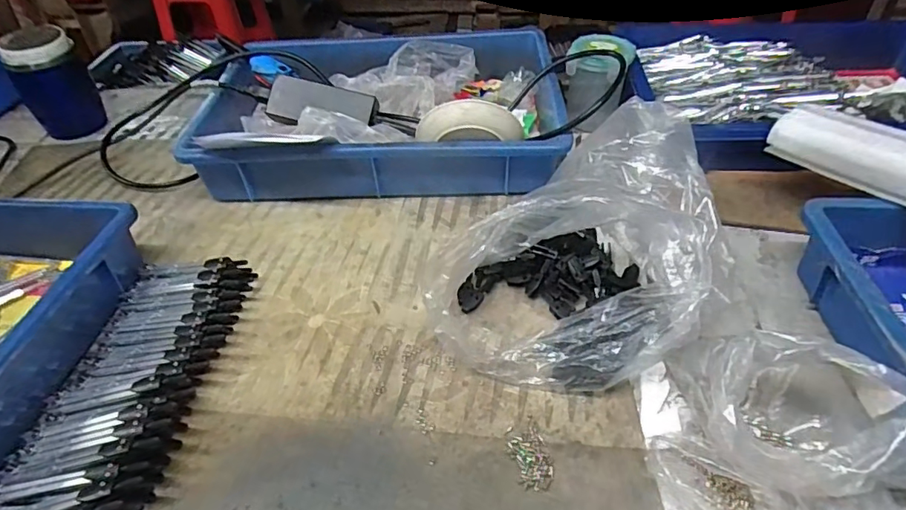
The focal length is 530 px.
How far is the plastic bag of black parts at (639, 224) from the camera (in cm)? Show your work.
Opposite edges: (436, 336), (693, 135)
Actual size: about 28.8 cm
Size in the image = sqrt((693 - 436)^2 + (336 - 135)^2) = 326 px
Depth = focal length * actual size / size in the image = 530 * 28.8 / 326 = 46.8 cm
